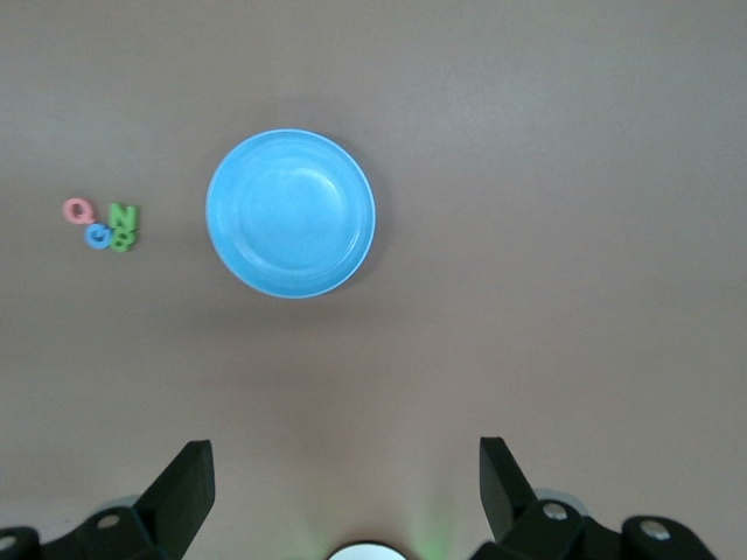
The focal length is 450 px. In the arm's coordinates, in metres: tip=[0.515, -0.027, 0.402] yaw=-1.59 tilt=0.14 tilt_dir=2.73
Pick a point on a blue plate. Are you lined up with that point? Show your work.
Blue plate: at (291, 214)
Going straight down, the gripper lands at: (381, 248)
Gap right in the picture: about -0.109 m
Gap up in the picture: about 0.044 m
Picture right, in the arm's axes = (cos(yaw), sin(yaw)) = (cos(-1.59), sin(-1.59)) = (-0.019, -1.000)
Picture up, in the arm's axes = (-sin(yaw), cos(yaw)) = (1.000, -0.019)
Move = gap right * picture right + gap up * picture up = -0.109 * (-0.019, -1.000) + 0.044 * (1.000, -0.019) = (0.046, 0.108) m
New position = tip + move = (0.515, -0.027) + (0.046, 0.108) = (0.561, 0.081) m
Length of the move = sqrt(0.046^2 + 0.108^2) = 0.117 m
Lined up (within 0.02 m)? 0.117 >= 0.02, so no
